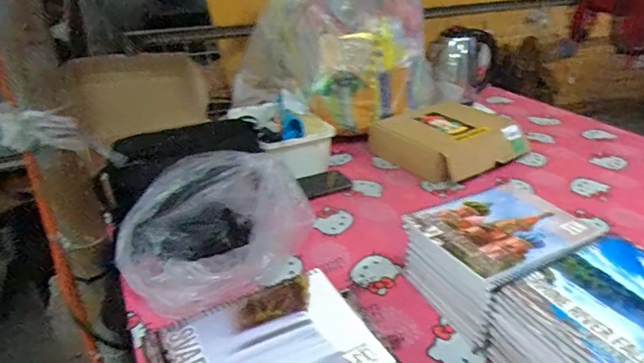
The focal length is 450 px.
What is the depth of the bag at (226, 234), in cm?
66.8
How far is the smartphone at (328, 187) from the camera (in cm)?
89.4
